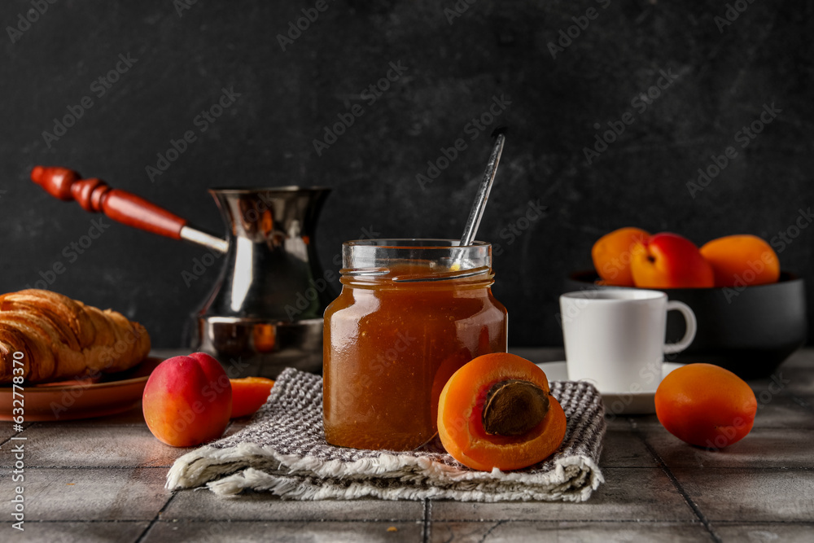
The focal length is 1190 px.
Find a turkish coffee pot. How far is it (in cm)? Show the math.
Pixel: (251, 271)
Endpoints: (38, 166), (321, 327)
Apparent size = sqrt((321 - 38)^2 + (327 - 166)^2) = 326 px
Physical size ≈ 19.1 cm
Distance = focal length * physical size / apparent size = 1190 * 19.1 / 326 = 69.7 cm
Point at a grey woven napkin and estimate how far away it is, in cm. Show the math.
Pixel: (384, 475)
Endpoints: (182, 456), (596, 459)
Apparent size = sqrt((596 - 182)^2 + (459 - 456)^2) = 414 px
Physical size ≈ 17.7 cm
Distance = focal length * physical size / apparent size = 1190 * 17.7 / 414 = 50.9 cm
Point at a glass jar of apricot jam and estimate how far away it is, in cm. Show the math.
Pixel: (404, 337)
Endpoints: (347, 446), (454, 241)
Apparent size = sqrt((454 - 347)^2 + (446 - 241)^2) = 231 px
Physical size ≈ 10.4 cm
Distance = focal length * physical size / apparent size = 1190 * 10.4 / 231 = 53.6 cm
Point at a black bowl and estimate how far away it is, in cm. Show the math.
Pixel: (733, 322)
Endpoints: (566, 291), (806, 334)
Apparent size = sqrt((806 - 566)^2 + (334 - 291)^2) = 244 px
Physical size ≈ 14.3 cm
Distance = focal length * physical size / apparent size = 1190 * 14.3 / 244 = 69.7 cm
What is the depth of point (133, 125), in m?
0.839
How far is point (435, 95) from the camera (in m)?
0.833
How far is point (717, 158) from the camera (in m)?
0.835
